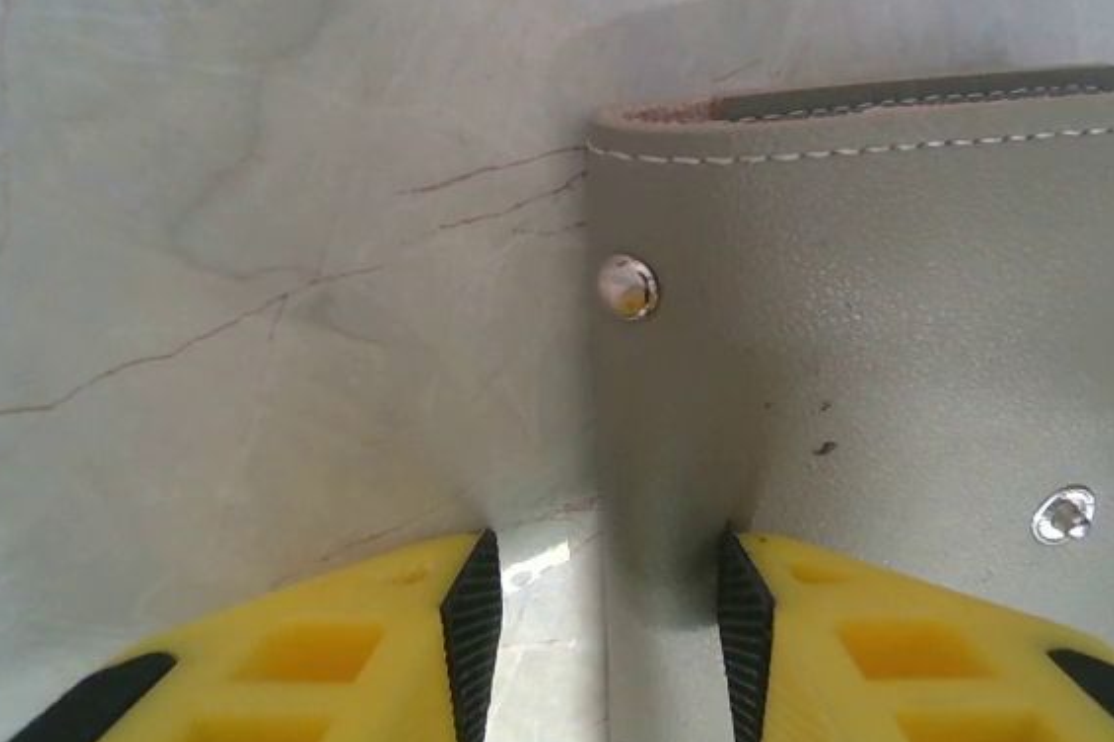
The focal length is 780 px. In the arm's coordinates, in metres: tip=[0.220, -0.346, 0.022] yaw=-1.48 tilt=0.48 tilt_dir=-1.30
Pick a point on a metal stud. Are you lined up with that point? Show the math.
Metal stud: pixel (627, 287)
Where the gripper would land: (608, 572)
Gap right in the picture ≈ 0.000 m
Gap up in the picture ≈ 0.038 m
Picture right, in the arm's axes = (cos(yaw), sin(yaw)) = (cos(-1.48), sin(-1.48)) = (0.091, -0.996)
Picture up, in the arm's axes = (-sin(yaw), cos(yaw)) = (0.996, 0.091)
Move = gap right × picture right + gap up × picture up = 0.000 × (0.091, -0.996) + 0.038 × (0.996, 0.091) = (0.038, 0.003) m
Target = tip + move = (0.220, -0.346) + (0.038, 0.003) = (0.258, -0.343) m
Distance to move = √(0.038² + 0.003²) = 0.038 m
Lined up (within 0.02 m)? 0.038 ≥ 0.02, so no
